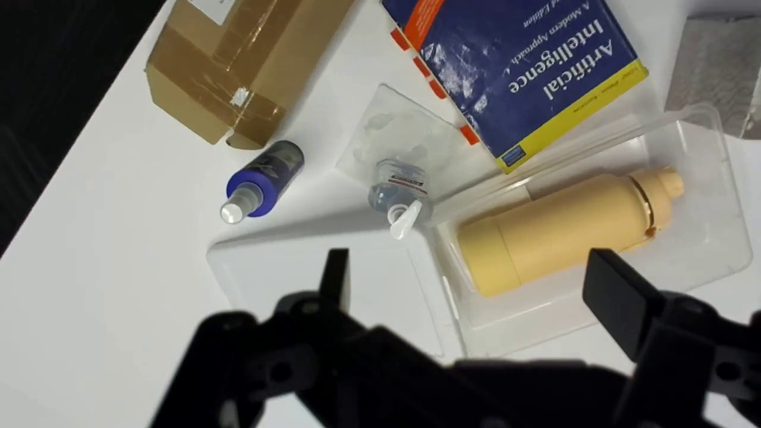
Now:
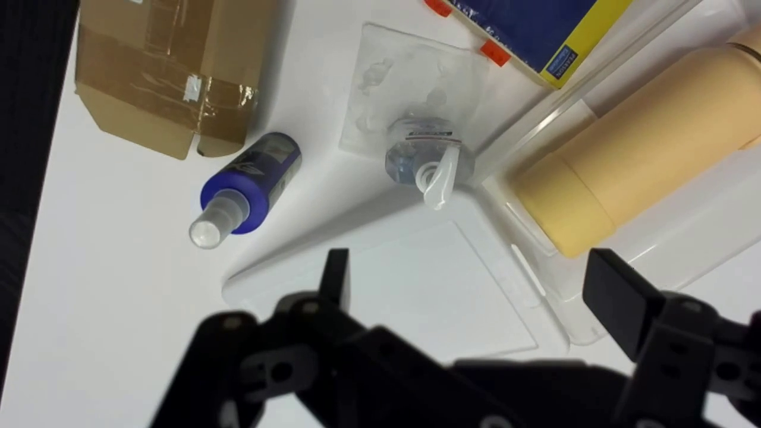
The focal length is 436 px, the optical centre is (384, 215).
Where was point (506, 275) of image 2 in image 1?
[434, 298]
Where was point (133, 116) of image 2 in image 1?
[185, 102]
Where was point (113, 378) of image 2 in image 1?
[86, 301]
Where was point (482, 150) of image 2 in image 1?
[442, 200]
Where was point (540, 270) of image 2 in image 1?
[462, 302]
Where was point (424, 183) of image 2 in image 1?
[393, 218]
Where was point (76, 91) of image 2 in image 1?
[145, 70]
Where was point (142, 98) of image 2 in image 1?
[197, 91]
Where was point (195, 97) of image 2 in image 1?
[239, 103]
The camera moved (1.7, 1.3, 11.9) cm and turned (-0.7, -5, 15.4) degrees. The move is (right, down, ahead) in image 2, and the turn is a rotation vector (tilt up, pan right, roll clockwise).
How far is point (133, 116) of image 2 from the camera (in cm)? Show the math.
Same point in image 1: (185, 102)
Lens distortion: small
Without the rotation = (185, 102) rotated by (0.7, 5, -15.4) degrees = (206, 151)
Shift in x = 206 - 133 = 73 px
Pixels from centre = 206 - 384 = -178 px
Depth = (focal length * move right - pixels from centre * move ahead) / shift = (436 * 1.7 - (-178) * 11.9) / 73 = (741.2 - (-2118.2)) / 73 = 2859.4 / 73 = 39.2 cm
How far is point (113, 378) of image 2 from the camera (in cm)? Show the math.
Same point in image 1: (86, 301)
Lens distortion: small
Without the rotation = (86, 301) rotated by (0.7, 5, -15.4) degrees = (170, 358)
Shift in x = 170 - 113 = 57 px
Pixels from centre = 170 - 384 = -214 px
Depth = (focal length * move right - pixels from centre * move ahead) / shift = (436 * 1.7 - (-214) * 11.9) / 57 = (741.2 - (-2546.6)) / 57 = 3287.8 / 57 = 57.7 cm
